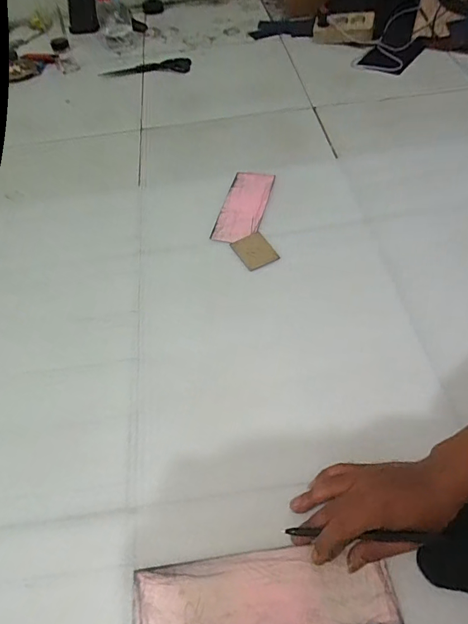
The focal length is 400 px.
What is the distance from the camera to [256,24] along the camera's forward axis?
112.9cm

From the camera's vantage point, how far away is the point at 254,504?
0.446m

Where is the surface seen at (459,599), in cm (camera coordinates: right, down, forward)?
(21.0, 26.8, 37.4)

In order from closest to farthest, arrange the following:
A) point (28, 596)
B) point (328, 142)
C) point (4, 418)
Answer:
point (28, 596) → point (4, 418) → point (328, 142)

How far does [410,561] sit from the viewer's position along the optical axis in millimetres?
395

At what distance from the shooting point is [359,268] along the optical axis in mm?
635

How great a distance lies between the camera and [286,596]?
0.390 m

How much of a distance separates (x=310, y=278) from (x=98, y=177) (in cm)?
46.8

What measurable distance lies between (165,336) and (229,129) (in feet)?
1.680

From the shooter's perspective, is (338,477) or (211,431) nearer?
(338,477)

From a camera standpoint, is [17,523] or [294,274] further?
[294,274]

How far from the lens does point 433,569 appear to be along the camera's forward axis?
15.29 inches

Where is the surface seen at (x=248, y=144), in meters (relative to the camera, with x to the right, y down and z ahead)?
(0.030, -0.349, 0.837)

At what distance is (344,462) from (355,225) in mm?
384

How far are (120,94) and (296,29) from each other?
508mm

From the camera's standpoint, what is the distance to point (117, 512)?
45.1cm

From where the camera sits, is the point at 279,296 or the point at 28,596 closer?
the point at 28,596

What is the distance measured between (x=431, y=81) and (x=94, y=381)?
987 millimetres

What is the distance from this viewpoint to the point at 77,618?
39.5cm

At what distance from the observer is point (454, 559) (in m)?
0.389

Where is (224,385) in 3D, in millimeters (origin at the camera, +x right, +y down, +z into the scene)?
(-13, 97, 528)

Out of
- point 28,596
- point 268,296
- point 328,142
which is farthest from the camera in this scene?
point 328,142

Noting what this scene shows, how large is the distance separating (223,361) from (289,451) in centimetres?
14.3
